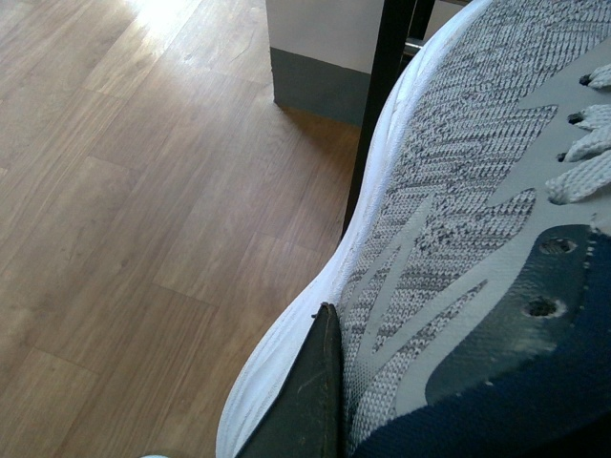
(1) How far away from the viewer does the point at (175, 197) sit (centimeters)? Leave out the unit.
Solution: 71.4
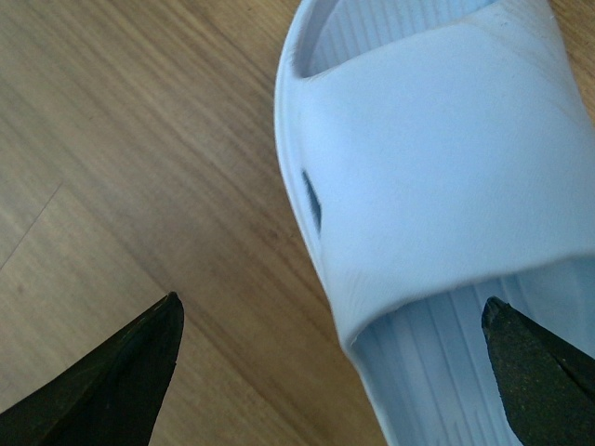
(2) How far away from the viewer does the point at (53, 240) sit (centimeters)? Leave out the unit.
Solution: 17.7
